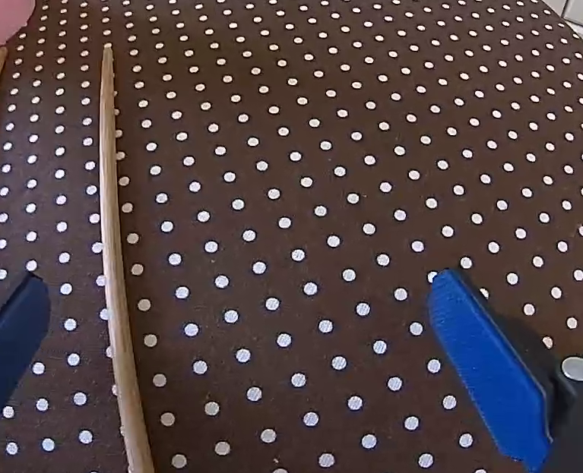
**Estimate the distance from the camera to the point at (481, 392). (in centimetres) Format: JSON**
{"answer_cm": 9.2}

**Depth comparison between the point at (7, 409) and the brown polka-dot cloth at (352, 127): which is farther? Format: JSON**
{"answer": "brown polka-dot cloth at (352, 127)"}

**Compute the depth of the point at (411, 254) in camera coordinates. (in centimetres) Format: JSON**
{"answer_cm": 14.4}

